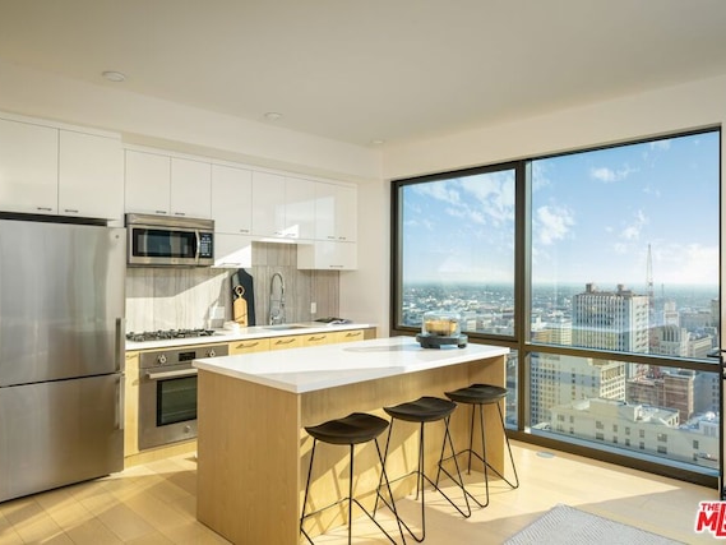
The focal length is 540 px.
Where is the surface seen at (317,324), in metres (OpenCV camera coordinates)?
(-0.46, 0.52, 5.36)

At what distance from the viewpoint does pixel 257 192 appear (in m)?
4.87

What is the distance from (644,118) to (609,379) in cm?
192

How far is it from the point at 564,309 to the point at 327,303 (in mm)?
2522

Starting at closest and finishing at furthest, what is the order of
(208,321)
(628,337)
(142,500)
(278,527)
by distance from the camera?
1. (278,527)
2. (142,500)
3. (628,337)
4. (208,321)

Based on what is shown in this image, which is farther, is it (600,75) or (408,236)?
(408,236)

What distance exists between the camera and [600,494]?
11.3 feet

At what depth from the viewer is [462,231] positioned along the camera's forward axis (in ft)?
16.9

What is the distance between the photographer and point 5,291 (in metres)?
3.11

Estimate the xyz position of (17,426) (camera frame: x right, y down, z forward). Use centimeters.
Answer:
(-207, 93, 318)

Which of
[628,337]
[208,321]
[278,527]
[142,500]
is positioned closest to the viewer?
[278,527]

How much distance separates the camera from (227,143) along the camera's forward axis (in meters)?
4.30

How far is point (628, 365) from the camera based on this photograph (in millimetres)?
4044

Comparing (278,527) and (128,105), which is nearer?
(278,527)

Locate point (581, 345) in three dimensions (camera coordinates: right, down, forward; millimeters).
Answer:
(1715, 572, 4295)

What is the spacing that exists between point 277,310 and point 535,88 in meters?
3.11

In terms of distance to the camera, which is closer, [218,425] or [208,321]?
[218,425]

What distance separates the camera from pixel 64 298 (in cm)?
333

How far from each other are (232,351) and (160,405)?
0.68 metres

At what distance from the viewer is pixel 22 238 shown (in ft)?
10.4

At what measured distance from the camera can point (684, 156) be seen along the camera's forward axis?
12.5 ft

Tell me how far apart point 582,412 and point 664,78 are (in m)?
2.48

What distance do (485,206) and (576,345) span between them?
1.45 meters
